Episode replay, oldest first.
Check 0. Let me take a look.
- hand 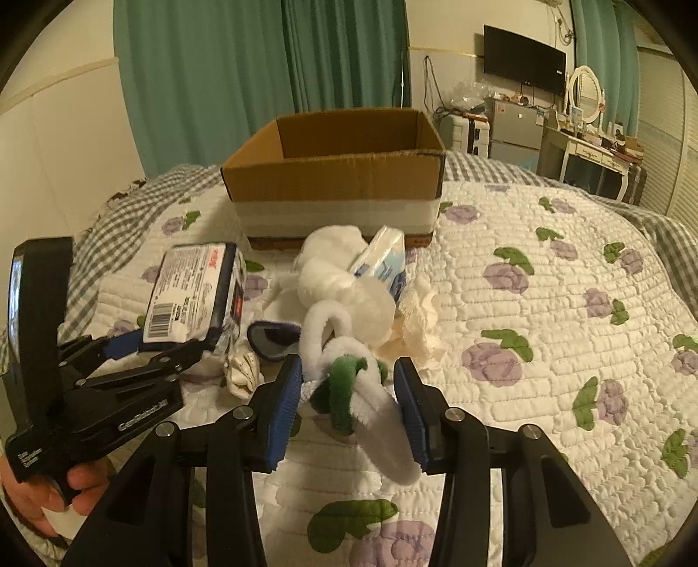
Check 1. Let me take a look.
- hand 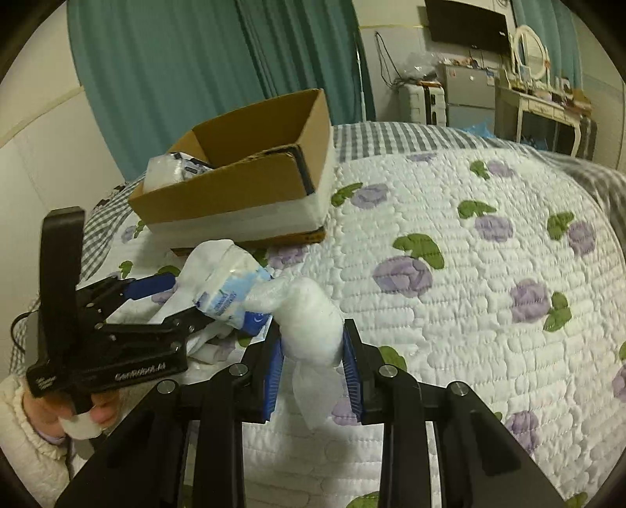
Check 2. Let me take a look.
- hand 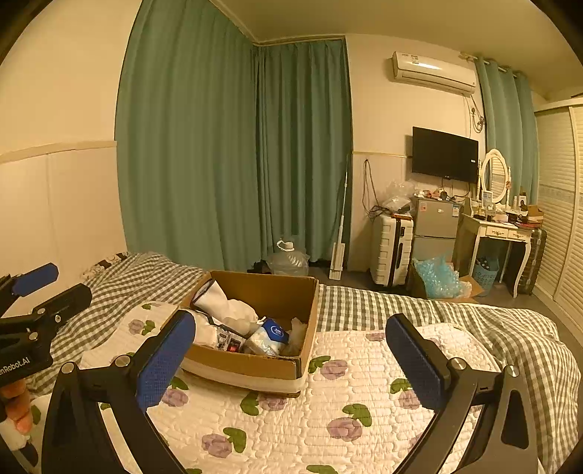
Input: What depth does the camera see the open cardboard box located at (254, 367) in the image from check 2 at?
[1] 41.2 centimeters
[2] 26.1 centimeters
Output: 2
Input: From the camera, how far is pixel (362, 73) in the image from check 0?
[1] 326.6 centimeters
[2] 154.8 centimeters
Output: 2
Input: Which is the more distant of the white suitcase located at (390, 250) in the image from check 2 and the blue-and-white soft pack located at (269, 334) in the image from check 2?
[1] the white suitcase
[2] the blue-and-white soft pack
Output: 1
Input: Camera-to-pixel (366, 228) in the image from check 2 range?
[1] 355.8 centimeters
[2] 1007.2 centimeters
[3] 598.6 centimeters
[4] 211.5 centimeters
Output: 4
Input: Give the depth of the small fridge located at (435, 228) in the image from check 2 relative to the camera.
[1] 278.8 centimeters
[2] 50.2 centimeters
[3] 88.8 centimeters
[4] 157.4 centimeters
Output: 4
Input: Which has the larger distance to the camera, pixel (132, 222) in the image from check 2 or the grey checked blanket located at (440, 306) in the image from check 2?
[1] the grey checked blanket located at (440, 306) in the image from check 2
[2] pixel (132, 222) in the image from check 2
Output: 2
